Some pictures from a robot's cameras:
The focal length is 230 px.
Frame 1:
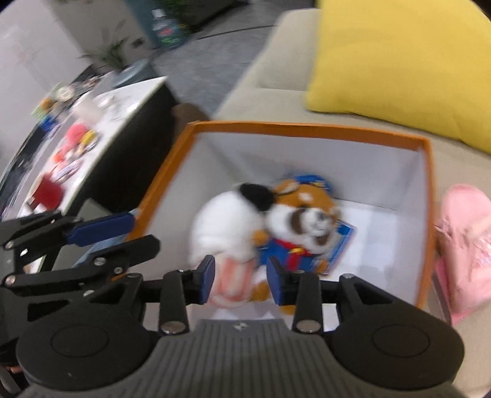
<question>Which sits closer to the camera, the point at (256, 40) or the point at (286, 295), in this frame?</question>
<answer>the point at (286, 295)</answer>
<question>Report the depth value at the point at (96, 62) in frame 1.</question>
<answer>5.0 feet</answer>
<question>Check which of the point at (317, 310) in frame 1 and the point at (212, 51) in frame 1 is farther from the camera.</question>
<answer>the point at (212, 51) in frame 1</answer>
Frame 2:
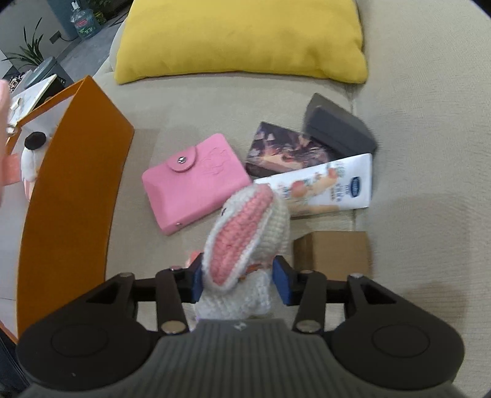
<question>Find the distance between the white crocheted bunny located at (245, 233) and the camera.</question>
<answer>0.4 feet</answer>
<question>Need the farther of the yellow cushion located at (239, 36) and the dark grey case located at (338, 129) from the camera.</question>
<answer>the yellow cushion</answer>
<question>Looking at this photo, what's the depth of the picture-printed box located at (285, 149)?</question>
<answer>0.8 feet</answer>
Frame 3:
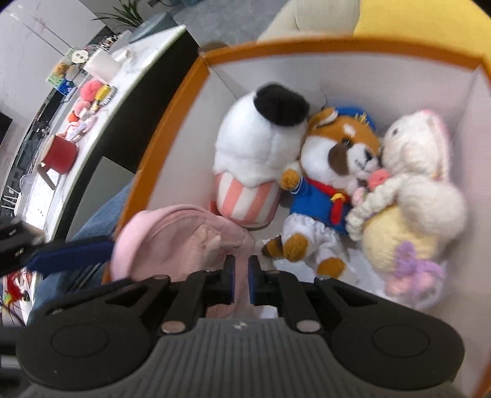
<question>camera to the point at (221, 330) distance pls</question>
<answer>0.2 feet</answer>
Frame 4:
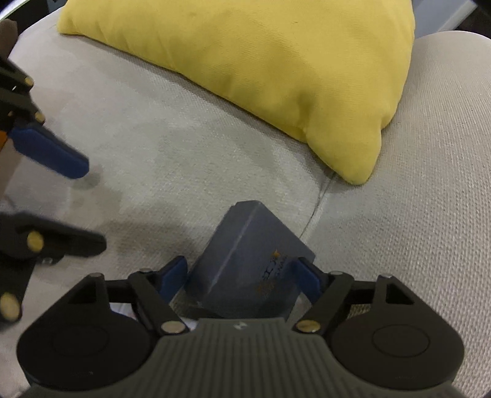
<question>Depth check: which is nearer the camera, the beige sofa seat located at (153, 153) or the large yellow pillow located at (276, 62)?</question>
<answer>the large yellow pillow</answer>
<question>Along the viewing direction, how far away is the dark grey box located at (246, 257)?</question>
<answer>0.4 feet</answer>
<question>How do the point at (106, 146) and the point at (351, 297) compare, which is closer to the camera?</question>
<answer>the point at (351, 297)</answer>
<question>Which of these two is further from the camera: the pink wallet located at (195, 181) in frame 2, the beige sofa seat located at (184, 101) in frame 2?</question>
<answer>the beige sofa seat</answer>
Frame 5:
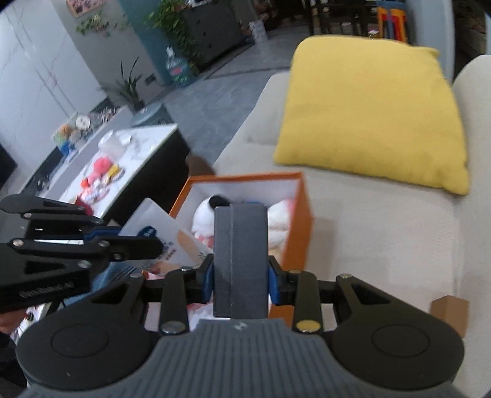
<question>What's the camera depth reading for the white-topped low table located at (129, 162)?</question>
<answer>2.8 feet</answer>
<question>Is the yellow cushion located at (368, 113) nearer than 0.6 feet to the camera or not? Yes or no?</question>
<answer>no</answer>
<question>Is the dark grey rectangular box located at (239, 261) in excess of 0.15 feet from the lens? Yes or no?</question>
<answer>yes</answer>
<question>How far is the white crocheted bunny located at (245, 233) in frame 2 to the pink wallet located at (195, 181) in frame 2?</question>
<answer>0.4 feet</answer>
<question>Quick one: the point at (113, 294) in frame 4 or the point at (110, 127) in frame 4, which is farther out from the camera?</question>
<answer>the point at (110, 127) in frame 4</answer>
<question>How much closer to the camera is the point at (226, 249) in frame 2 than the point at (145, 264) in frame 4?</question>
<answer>0.1 feet</answer>
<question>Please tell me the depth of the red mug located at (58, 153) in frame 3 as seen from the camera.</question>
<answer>1.4 feet</answer>
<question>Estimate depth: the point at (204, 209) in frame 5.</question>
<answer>1.3 feet</answer>
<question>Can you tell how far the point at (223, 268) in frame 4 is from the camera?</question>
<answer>0.4 feet</answer>
